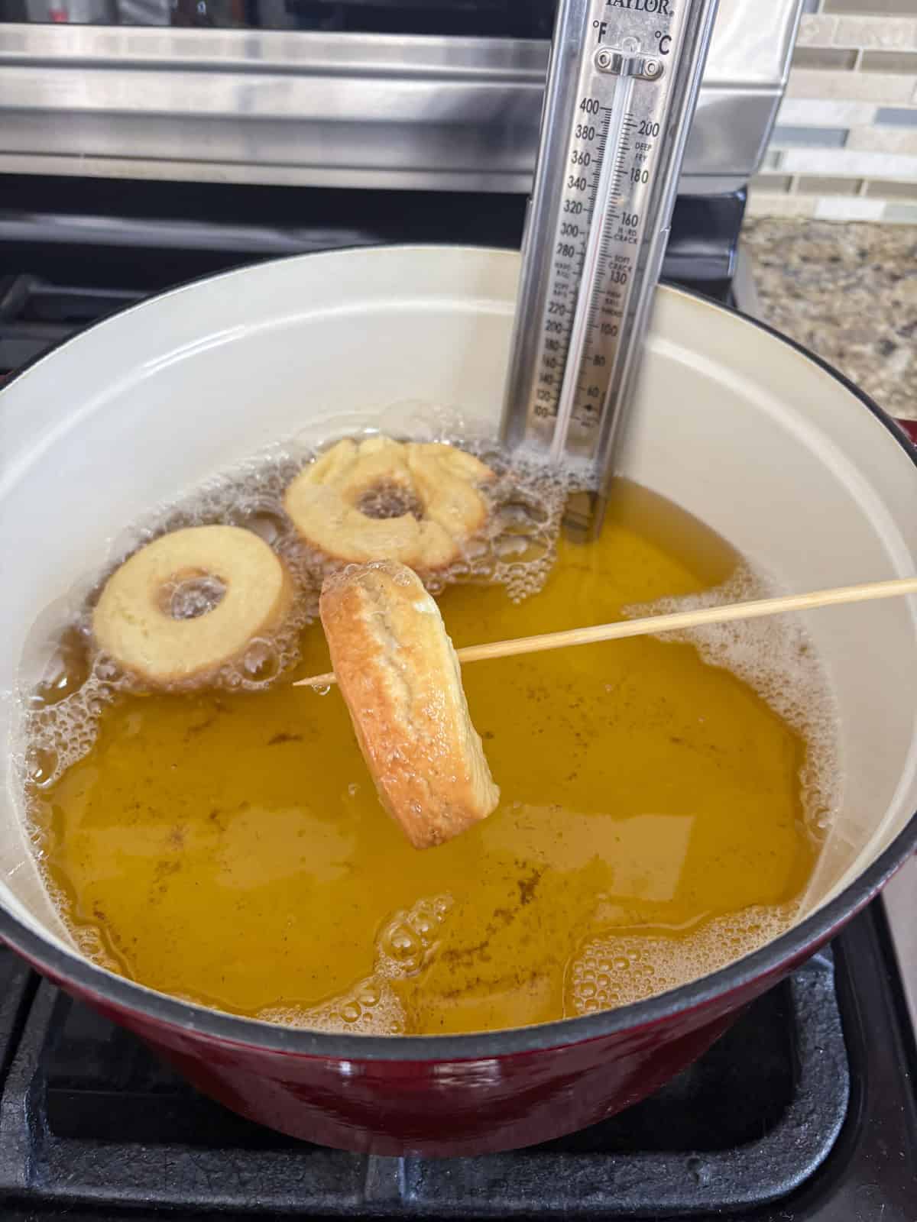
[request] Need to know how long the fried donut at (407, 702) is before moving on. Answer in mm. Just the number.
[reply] 72
